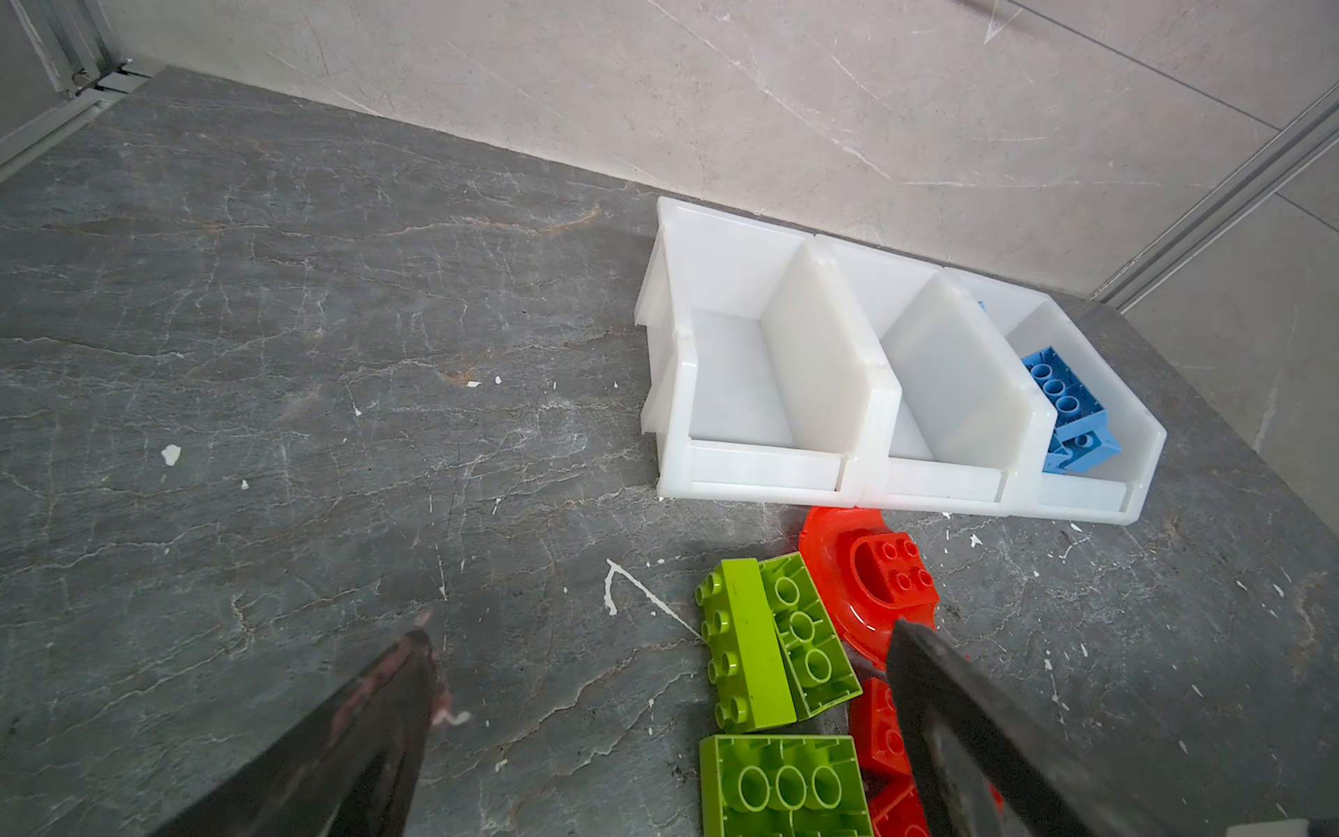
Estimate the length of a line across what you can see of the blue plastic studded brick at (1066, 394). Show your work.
Physical size ≈ 7.4 cm
Endpoints: (1046, 347), (1084, 433)
Size in the image = √((1084 − 1046)² + (433 − 347)²) = 94 px
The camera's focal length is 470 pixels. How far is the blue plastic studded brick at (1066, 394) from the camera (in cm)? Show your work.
Distance = focal length × physical size ÷ size in the image = 470 × 7.4 ÷ 94 = 37.0 cm
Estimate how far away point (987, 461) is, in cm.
31.3
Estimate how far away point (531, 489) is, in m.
0.248
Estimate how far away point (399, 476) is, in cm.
23.2
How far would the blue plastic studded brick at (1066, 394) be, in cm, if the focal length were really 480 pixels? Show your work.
Distance = focal length × physical size ÷ size in the image = 480 × 7.4 ÷ 94 = 37.8 cm
